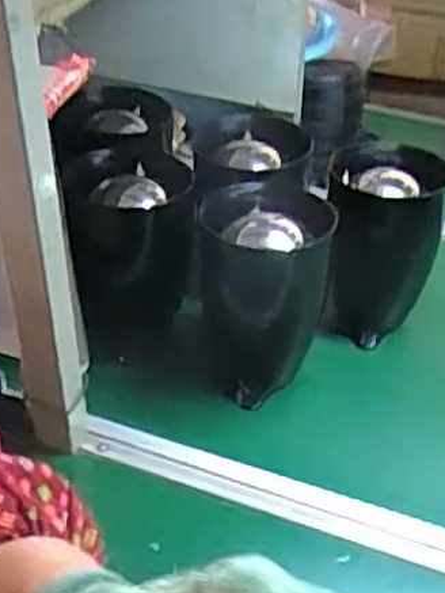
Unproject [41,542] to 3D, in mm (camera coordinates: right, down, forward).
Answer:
(-77, 104, 348)

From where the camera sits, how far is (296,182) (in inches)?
33.08

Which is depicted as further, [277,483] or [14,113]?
[277,483]

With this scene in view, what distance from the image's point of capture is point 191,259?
0.814m

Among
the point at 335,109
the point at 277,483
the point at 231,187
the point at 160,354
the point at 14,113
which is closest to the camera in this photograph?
the point at 14,113

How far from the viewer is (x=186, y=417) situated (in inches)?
36.87

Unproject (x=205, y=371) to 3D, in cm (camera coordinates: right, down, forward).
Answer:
(-1.9, 8.2, 90.4)

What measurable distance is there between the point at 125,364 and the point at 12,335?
0.168 metres

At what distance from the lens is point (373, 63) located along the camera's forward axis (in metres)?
1.791

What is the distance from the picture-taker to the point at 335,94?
43.18 inches

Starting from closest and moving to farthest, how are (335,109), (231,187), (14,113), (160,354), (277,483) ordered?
(14,113) < (277,483) < (231,187) < (160,354) < (335,109)

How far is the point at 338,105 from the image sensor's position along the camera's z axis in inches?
43.76

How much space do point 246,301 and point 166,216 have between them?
11.3cm

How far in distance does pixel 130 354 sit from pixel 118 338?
0.90 inches

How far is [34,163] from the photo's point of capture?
62.0 centimetres

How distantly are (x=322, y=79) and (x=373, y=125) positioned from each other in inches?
10.32

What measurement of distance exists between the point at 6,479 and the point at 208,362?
54.5 centimetres

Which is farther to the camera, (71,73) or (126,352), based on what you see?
(126,352)

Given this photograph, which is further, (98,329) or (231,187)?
(98,329)

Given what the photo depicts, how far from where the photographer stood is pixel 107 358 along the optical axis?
939 mm

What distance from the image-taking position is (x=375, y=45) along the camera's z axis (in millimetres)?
1694

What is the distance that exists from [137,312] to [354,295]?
1.129ft

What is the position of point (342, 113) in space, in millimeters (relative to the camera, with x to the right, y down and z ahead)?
(158, -239, 1109)
